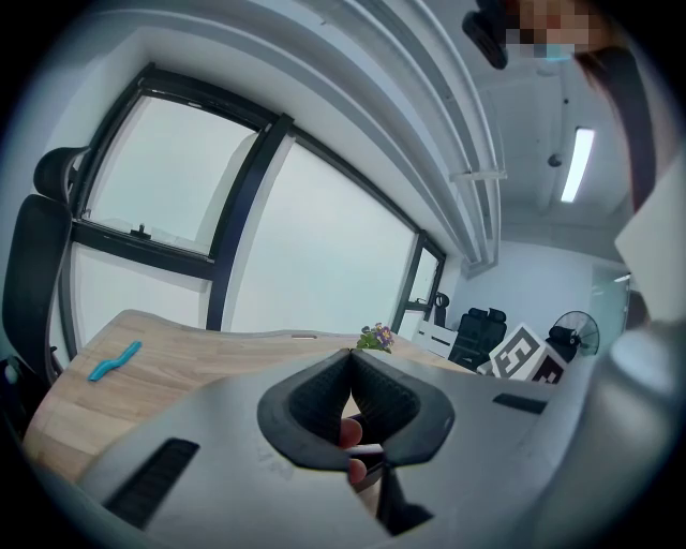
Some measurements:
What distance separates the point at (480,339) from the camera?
The camera is 185.3 cm from the point at (480,339).
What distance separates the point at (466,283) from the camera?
The camera is 271.6 cm from the point at (466,283).
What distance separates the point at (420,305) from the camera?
The camera is 206.9 cm from the point at (420,305).
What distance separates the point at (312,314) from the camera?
The camera is 110.7 cm from the point at (312,314).
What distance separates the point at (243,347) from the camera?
The camera is 42.8 cm from the point at (243,347).
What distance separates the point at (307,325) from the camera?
The camera is 109.4 cm from the point at (307,325).
